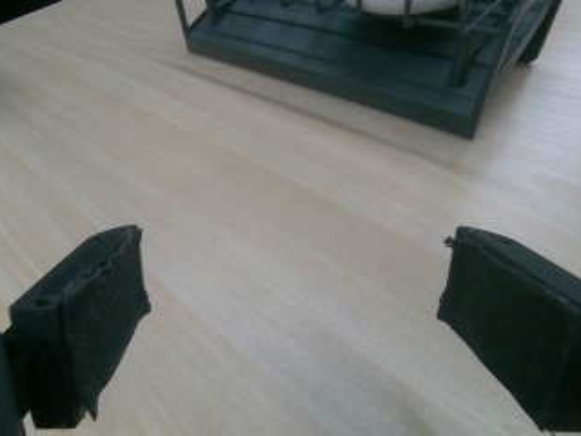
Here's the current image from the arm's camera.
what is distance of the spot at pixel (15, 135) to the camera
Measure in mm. 254 mm from the camera.
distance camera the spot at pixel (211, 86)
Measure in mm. The camera is 275 mm from the spot at pixel (211, 86).
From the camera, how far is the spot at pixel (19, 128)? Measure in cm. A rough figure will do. Maybe 26 cm.
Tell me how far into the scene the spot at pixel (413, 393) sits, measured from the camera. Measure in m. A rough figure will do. Depth: 0.13 m.
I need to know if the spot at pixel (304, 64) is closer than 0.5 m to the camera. yes
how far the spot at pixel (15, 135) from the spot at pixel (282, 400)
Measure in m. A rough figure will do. 0.25 m
